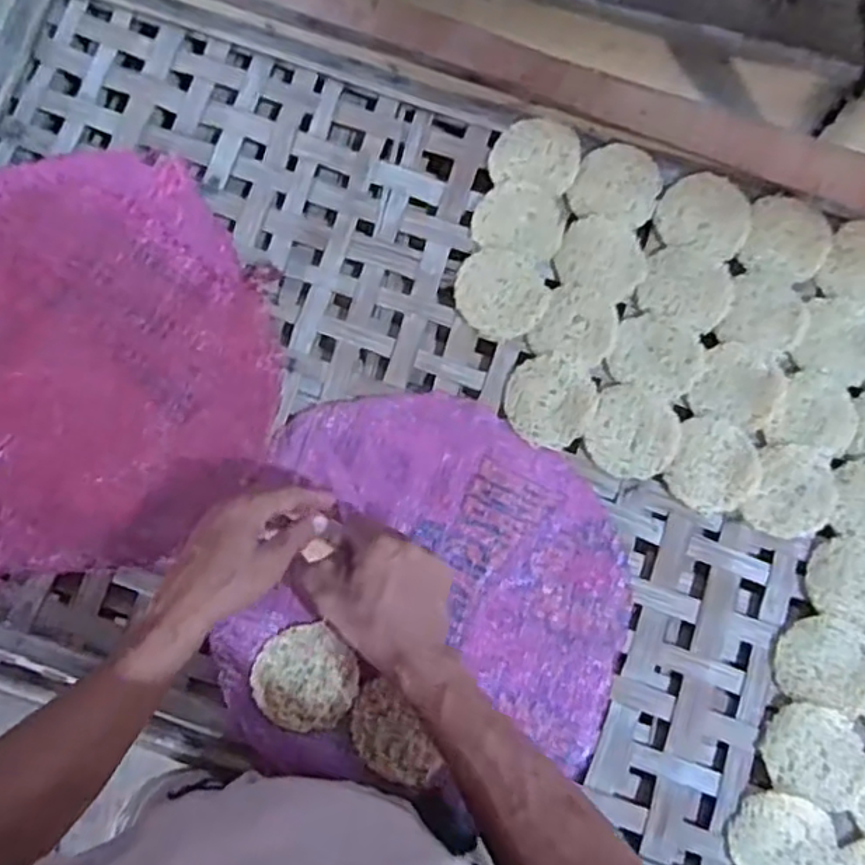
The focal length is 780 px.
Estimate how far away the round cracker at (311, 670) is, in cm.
60.8
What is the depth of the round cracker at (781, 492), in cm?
66.3
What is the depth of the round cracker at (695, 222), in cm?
70.3
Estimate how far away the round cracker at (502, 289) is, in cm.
69.7
